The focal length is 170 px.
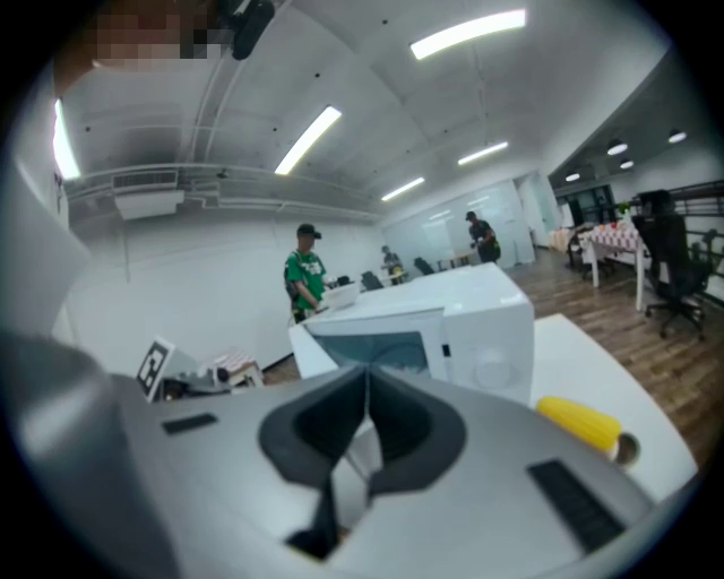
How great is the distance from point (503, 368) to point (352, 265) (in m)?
4.621

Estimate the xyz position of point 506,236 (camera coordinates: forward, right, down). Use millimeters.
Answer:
(3766, 3791, -1296)

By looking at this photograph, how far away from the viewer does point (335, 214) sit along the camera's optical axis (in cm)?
437.2

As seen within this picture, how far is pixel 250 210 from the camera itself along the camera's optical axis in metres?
2.823

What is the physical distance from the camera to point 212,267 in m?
2.188

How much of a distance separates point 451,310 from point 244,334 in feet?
10.324

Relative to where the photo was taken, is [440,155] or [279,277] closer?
[279,277]

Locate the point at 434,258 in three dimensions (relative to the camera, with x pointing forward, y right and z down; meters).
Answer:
(5.129, 2.168, -0.830)

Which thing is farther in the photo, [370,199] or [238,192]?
[370,199]

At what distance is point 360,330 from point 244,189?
374.4cm

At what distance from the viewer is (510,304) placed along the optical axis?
0.143 meters

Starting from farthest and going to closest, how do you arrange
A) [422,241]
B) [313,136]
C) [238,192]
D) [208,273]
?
[422,241] > [238,192] > [208,273] > [313,136]

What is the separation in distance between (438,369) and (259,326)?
3128mm

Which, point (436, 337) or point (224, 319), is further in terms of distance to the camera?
point (224, 319)

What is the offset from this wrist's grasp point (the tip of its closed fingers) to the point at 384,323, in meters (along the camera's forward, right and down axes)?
(0.162, 0.036, 0.010)

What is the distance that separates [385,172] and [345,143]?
175.5 cm

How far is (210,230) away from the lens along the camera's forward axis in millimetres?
2225

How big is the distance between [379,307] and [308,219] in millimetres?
4156

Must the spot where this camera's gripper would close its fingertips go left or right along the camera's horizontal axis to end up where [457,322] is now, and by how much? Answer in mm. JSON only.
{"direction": "right", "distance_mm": 110}

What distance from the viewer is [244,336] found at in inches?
94.23

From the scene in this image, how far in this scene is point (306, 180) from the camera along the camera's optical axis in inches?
137.77

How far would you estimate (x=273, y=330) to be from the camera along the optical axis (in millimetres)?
2773

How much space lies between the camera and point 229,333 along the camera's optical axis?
2.216 meters

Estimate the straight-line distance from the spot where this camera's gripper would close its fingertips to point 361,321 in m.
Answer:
0.187

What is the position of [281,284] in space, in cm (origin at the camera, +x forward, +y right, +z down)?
(307.1, -163.4, -0.5)

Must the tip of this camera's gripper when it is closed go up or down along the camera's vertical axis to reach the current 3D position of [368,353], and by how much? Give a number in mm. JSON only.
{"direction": "down", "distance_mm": 186}

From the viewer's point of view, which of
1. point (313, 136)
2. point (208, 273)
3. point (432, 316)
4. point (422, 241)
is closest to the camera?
point (432, 316)
